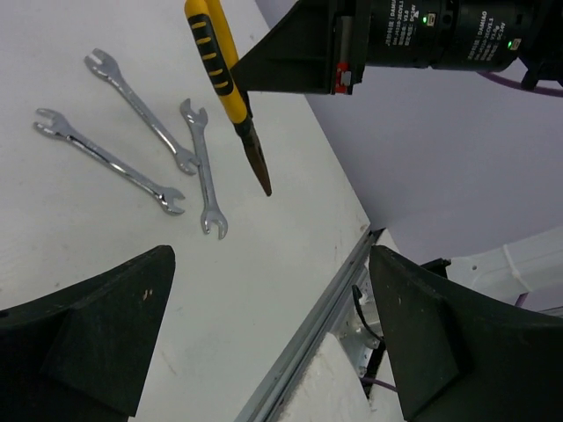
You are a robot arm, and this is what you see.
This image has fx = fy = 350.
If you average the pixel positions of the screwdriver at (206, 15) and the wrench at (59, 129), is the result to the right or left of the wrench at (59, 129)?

right

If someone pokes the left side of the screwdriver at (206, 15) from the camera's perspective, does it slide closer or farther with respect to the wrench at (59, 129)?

farther

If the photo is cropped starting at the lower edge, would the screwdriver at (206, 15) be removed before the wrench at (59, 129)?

no

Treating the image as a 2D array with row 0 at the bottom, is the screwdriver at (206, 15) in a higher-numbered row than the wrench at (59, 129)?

yes

